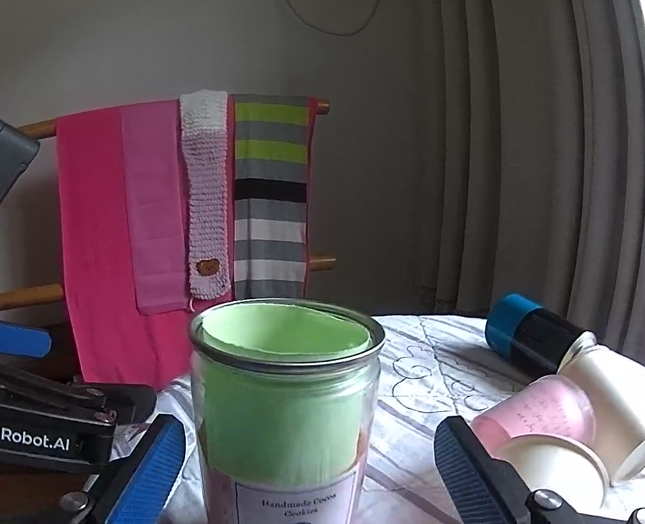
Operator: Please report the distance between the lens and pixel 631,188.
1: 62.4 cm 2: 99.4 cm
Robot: 1: 62.4 cm
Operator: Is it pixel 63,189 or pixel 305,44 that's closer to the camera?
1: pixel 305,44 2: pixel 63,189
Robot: 2: pixel 63,189
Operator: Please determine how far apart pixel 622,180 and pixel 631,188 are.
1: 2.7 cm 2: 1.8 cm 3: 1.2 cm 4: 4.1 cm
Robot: 4: 4.1 cm
